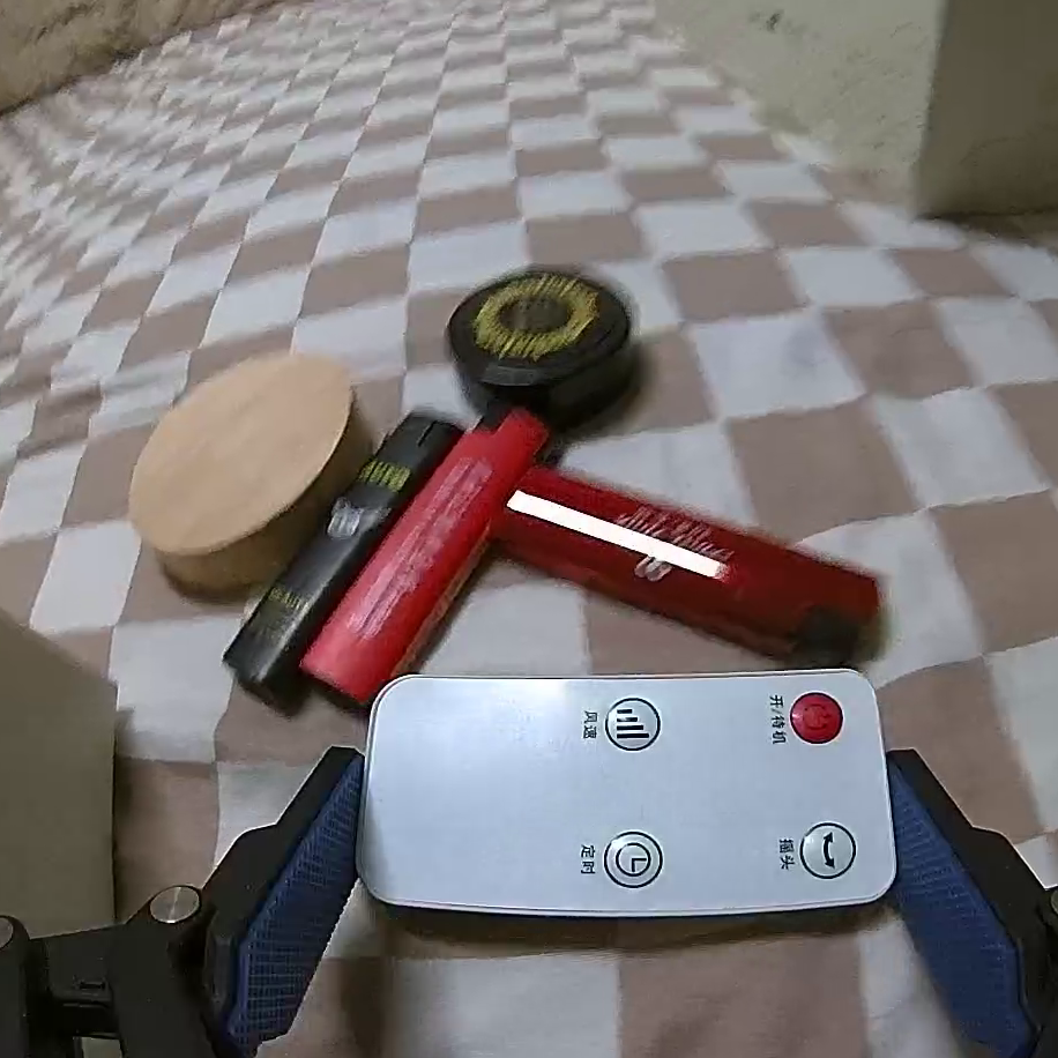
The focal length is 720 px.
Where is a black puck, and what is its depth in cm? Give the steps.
Pixel: (544, 338)
Edges: (463, 377), (631, 321)
Apparent size = sqrt((631 - 463)^2 + (377 - 321)^2) = 177 px
Actual size ≈ 4.3 cm
Depth = focal length * actual size / apparent size = 720 * 4.3 / 177 = 17.5 cm
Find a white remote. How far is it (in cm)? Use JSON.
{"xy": [615, 792], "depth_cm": 10.2}
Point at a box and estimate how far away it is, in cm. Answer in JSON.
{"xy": [974, 62], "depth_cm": 17.9}
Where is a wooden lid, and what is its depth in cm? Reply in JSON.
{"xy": [223, 485], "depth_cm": 14.7}
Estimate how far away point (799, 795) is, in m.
0.101
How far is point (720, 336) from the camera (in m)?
0.186
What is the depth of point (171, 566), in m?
0.143
